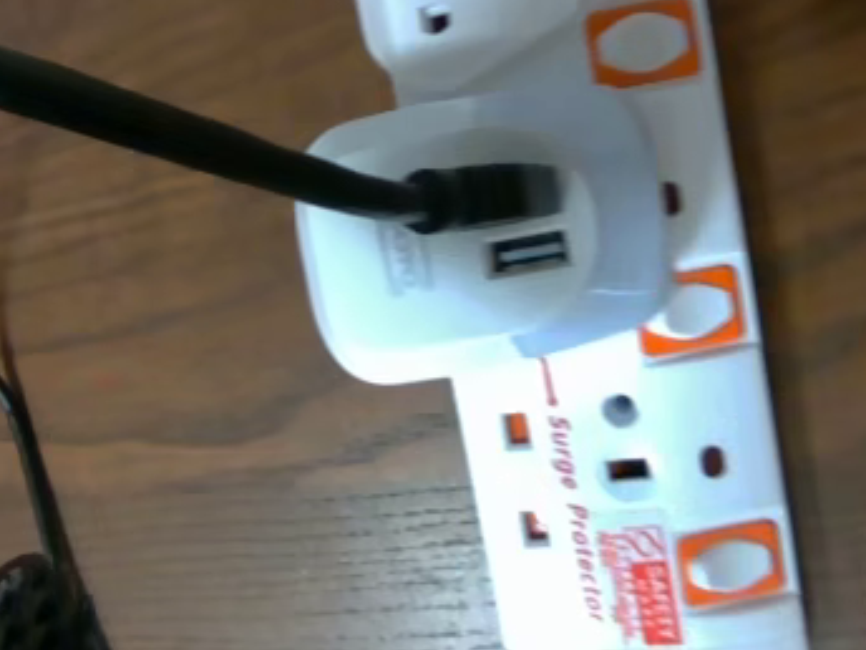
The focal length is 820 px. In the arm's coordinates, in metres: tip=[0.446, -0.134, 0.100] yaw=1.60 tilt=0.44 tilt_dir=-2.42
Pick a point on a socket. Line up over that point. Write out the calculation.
Socket: pixel (620, 477)
Going straight down, the gripper lands at: (564, 429)
Gap right in the image: about 0.012 m
Gap up in the image: about -0.010 m
Image right, in the arm's axes = (cos(yaw), sin(yaw)) = (cos(1.60), sin(1.60)) = (-0.029, 1.000)
Image up, in the arm's axes = (-sin(yaw), cos(yaw)) = (-1.000, -0.029)
Move = gap right * image right + gap up * image up = 0.012 * (-0.029, 1.000) + (-0.010) * (-1.000, -0.029) = (0.010, 0.012) m
New position = tip + move = (0.446, -0.134) + (0.010, 0.012) = (0.456, -0.122) m
Distance to move = sqrt(0.010^2 + 0.012^2) = 0.016 m
Lined up already (within 0.02 m)? 0.016 < 0.02, so yes
